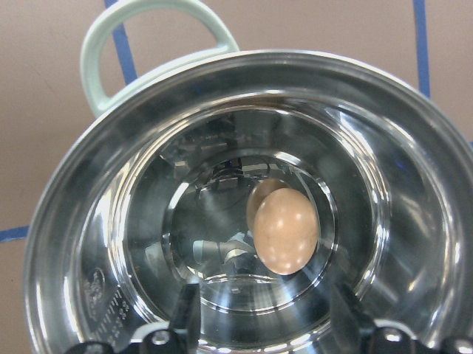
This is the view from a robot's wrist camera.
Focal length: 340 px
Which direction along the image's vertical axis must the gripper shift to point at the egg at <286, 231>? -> up
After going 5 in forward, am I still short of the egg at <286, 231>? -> Nope
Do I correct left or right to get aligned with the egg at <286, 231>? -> right
